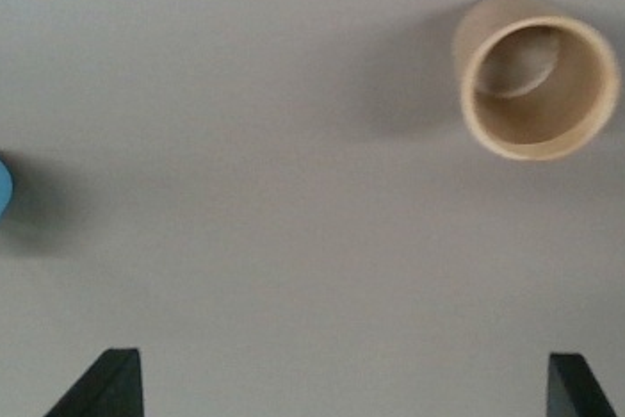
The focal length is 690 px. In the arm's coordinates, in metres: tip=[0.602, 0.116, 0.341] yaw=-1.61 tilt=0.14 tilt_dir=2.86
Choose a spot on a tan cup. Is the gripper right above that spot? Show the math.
Tan cup: pixel (538, 72)
Where the gripper would land: (393, 82)
Error right in the image ≈ 0.103 m
Error up in the image ≈ 0.008 m
Image right, in the arm's axes = (cos(yaw), sin(yaw)) = (cos(-1.61), sin(-1.61)) = (-0.039, -0.999)
Image up, in the arm's axes = (-sin(yaw), cos(yaw)) = (0.999, -0.039)
Move = error right × image right + error up × image up = 0.103 × (-0.039, -0.999) + 0.008 × (0.999, -0.039) = (0.004, -0.103) m
Goal = tip + move = (0.602, 0.116) + (0.004, -0.103) = (0.606, 0.013) m
Length of the move = √(0.004² + (-0.103)²) = 0.103 m
Lined up (within 0.02 m)? 0.103 ≥ 0.02, so no
